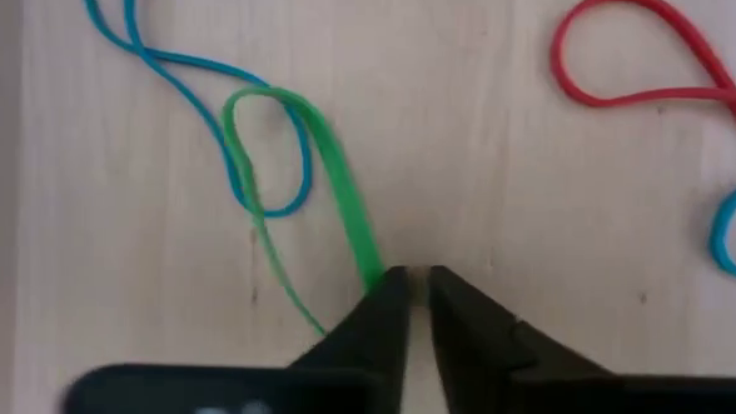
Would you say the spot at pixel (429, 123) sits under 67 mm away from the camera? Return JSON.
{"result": false}

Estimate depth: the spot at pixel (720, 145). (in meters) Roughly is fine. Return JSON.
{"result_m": 0.08}

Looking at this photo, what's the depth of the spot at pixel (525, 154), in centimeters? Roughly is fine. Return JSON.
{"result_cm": 8}

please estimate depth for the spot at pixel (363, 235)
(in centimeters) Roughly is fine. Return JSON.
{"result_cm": 9}

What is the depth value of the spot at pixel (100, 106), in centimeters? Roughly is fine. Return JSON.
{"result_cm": 9}

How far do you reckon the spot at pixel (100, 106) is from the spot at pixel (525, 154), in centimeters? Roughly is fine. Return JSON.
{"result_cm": 9}

